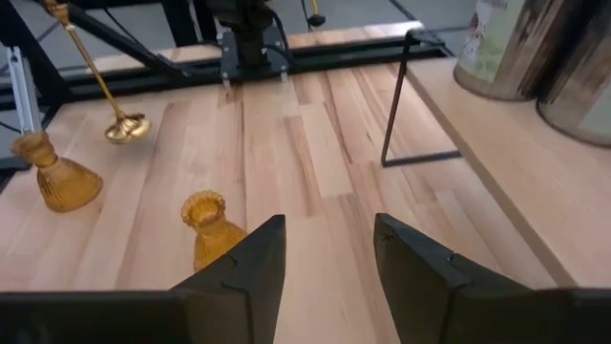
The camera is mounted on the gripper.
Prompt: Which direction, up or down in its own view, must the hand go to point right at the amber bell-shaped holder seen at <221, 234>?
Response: Down

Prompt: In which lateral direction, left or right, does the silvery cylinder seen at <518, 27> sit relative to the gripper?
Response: Right

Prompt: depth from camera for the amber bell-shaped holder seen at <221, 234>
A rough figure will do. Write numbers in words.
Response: Twenty-eight centimetres

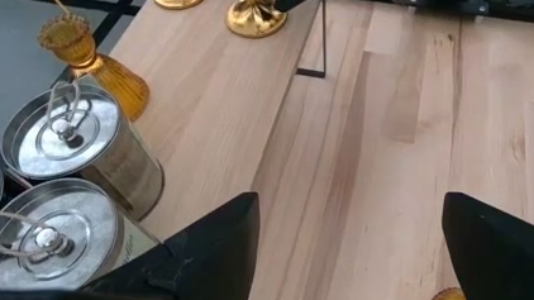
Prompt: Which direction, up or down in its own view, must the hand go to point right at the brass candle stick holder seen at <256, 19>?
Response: Up

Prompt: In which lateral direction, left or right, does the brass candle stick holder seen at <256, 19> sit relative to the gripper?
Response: Left

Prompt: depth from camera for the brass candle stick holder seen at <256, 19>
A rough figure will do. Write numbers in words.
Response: Forty-four centimetres

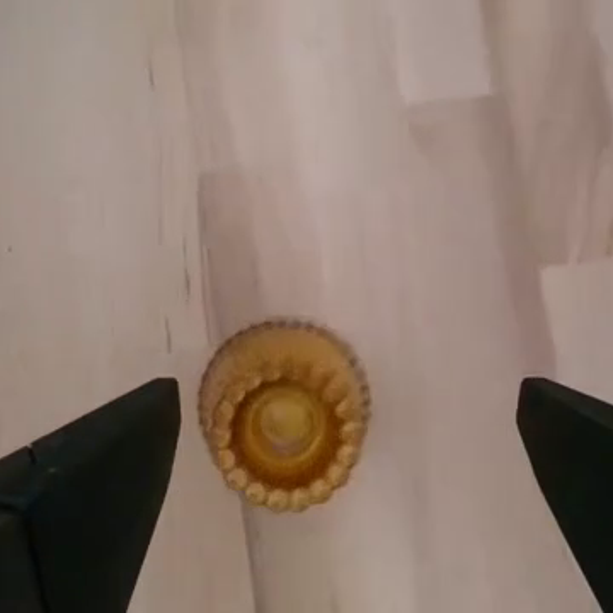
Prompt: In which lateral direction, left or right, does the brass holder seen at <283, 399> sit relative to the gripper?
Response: Left

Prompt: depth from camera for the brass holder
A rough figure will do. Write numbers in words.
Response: Fourteen centimetres

